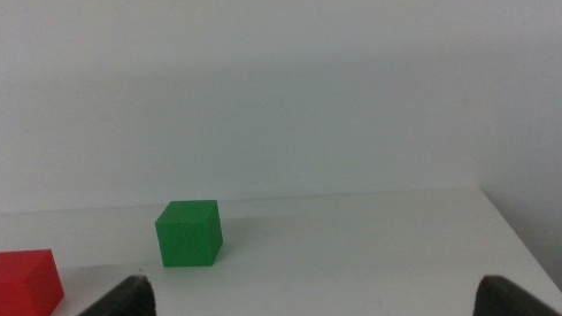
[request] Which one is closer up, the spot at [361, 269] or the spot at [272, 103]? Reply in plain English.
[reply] the spot at [361, 269]
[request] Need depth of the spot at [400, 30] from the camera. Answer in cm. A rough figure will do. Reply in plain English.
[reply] Approximately 59 cm.
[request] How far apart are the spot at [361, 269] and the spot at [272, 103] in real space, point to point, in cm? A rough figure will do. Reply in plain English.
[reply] About 23 cm.
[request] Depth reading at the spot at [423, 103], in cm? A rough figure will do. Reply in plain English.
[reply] It's about 62 cm away.
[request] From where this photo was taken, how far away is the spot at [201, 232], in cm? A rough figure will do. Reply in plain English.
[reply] Maybe 51 cm.
